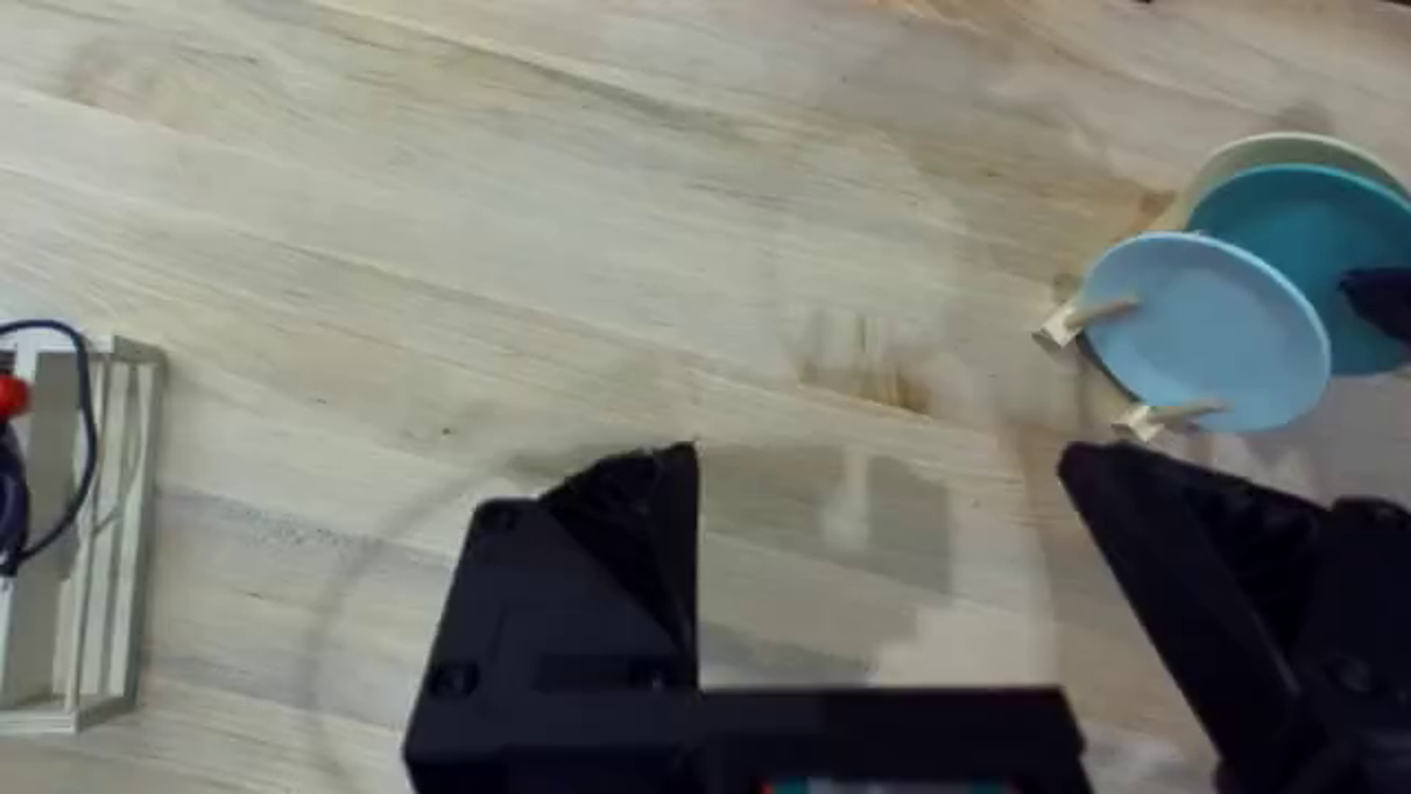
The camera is 43.4 cm above the table.
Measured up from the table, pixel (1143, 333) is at 4.2 cm.
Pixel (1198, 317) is 7.2 cm above the table.
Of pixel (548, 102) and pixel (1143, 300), pixel (548, 102) is lower.
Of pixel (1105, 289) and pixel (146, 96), pixel (146, 96) is lower.
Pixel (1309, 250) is 9.0 cm above the table.
